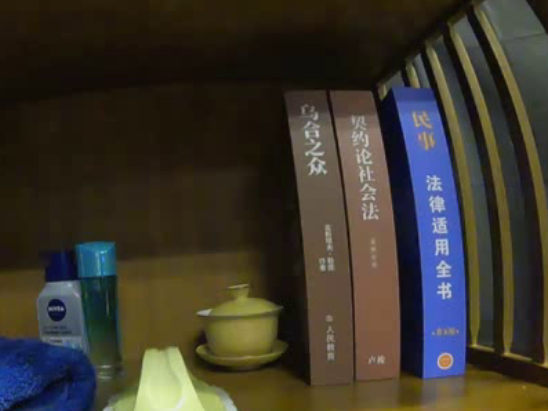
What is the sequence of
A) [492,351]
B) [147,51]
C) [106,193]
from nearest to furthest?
[492,351] < [147,51] < [106,193]

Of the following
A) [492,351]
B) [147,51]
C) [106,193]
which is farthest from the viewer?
[106,193]

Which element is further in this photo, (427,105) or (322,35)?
(322,35)

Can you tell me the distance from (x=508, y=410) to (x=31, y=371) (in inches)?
10.98

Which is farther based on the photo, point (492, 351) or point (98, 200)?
point (98, 200)

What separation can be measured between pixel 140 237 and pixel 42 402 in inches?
11.18

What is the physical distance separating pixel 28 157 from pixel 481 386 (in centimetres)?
52.0

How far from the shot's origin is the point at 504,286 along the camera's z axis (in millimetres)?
320

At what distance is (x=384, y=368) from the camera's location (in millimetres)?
319

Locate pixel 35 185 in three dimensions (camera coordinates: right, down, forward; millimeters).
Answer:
(-267, -40, 470)

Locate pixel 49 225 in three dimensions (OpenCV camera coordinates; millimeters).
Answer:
(-248, 15, 464)

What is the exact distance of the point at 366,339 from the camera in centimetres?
32.5

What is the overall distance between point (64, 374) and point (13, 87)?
15.30 inches

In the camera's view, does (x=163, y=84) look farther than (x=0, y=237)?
Yes

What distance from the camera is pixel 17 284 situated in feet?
1.454

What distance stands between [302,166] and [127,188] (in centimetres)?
23.1

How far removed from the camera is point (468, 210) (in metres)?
0.371

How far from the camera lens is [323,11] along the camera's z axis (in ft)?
1.268

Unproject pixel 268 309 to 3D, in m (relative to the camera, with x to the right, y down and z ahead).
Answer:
(-0.004, 0.103, 0.383)

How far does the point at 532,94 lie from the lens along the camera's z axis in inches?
31.17

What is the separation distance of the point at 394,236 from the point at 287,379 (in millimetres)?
153

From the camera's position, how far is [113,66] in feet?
1.491

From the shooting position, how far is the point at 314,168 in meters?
0.345
